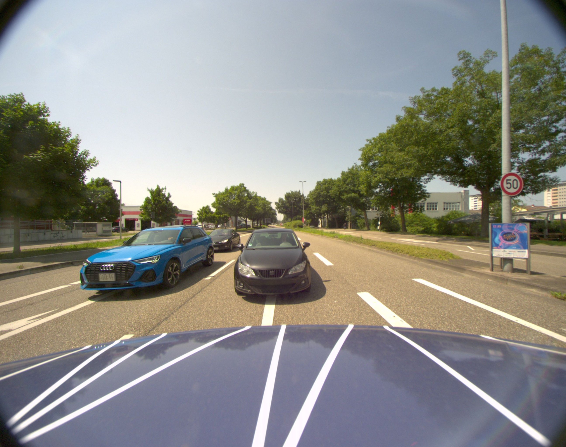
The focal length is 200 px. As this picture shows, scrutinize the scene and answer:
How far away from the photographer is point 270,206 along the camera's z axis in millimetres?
65331

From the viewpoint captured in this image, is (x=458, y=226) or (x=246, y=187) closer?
(x=458, y=226)

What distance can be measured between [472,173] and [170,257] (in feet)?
74.8

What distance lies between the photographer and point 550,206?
2535cm

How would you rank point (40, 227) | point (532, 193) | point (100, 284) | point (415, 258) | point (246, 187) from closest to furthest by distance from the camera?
point (100, 284) → point (415, 258) → point (532, 193) → point (40, 227) → point (246, 187)

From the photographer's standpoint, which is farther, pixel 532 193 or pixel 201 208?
pixel 201 208

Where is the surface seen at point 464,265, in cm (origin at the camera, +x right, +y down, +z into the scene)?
(585, 130, 644)

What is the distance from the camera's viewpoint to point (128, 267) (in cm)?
426

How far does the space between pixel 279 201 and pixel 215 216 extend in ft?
91.8

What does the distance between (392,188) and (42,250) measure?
108 ft

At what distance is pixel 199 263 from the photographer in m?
6.76

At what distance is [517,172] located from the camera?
591 inches

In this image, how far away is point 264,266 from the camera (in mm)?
3967

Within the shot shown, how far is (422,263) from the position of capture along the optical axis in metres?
7.23

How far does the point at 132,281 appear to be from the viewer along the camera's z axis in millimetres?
4196

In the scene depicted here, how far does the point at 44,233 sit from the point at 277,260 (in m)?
27.9

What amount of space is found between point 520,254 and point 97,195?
50824 millimetres

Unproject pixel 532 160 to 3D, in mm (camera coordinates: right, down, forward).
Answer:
(15724, -4136, 12584)

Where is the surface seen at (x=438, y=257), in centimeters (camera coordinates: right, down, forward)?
(566, 116, 728)

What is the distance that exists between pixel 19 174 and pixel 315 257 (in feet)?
47.2

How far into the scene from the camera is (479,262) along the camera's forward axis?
8162 mm

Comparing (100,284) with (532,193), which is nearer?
(100,284)

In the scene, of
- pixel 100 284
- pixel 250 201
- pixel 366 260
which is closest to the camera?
pixel 100 284
